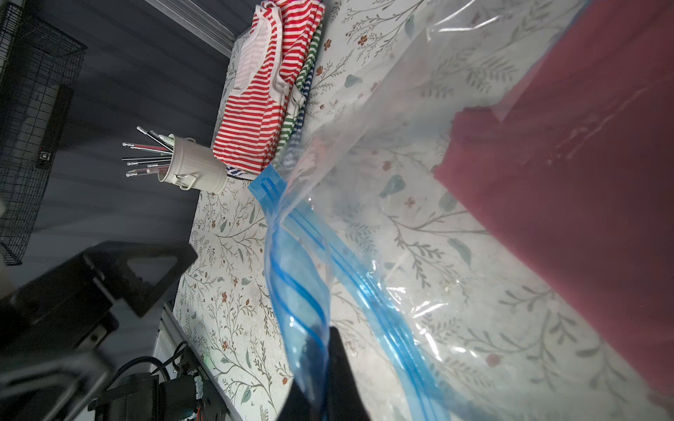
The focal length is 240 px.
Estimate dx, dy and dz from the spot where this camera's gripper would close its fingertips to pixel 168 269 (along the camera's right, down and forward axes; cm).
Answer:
(-12.2, -0.5, 8.6)

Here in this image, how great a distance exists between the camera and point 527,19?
0.198m

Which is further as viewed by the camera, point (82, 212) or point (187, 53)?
point (187, 53)

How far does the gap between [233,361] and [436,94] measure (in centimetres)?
46.6

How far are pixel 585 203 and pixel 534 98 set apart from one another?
0.082 metres

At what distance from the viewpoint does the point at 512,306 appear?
0.570 feet

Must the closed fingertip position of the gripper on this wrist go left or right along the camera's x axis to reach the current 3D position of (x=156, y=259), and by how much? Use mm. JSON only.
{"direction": "left", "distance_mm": 129}

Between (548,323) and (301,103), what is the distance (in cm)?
35.6

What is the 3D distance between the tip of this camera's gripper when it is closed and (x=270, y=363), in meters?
0.298

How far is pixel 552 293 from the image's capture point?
0.161m

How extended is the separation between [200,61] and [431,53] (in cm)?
64.3

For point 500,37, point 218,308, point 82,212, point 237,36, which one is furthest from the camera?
point 237,36

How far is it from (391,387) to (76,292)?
0.261 meters

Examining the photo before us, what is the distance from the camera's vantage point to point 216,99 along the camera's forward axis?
68.5cm

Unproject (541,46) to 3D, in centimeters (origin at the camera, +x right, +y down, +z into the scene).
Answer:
(17.2, -11.9, 18.8)

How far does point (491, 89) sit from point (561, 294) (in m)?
0.158

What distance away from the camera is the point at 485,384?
176 mm

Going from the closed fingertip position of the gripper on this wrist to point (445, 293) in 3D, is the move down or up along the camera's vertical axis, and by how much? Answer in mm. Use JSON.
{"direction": "down", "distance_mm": 19}

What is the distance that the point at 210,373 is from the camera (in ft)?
1.432

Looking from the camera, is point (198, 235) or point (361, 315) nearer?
point (361, 315)

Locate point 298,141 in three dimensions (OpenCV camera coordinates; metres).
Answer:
(-0.044, -0.095, 0.373)

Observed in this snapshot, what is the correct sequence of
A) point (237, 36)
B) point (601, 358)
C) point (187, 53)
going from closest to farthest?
point (601, 358), point (187, 53), point (237, 36)

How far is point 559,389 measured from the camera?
0.152 metres

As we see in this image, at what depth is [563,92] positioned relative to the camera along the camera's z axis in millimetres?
171

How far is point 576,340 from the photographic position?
15.1cm

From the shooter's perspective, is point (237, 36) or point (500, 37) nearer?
point (500, 37)

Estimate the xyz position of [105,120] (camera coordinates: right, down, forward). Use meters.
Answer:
(-0.495, -0.179, 0.529)
